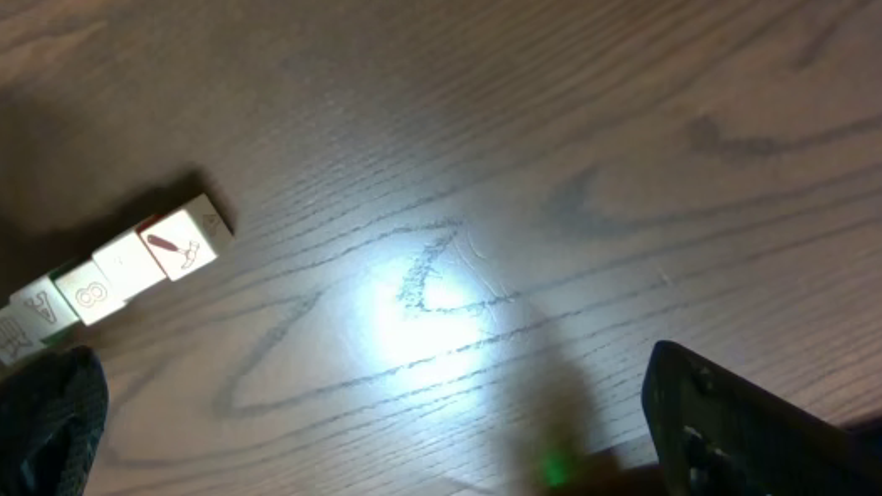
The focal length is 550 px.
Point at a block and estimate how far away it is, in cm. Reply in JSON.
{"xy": [84, 285], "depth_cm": 28.7}
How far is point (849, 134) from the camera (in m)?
0.26
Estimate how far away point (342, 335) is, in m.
0.31
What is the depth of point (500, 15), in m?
0.26
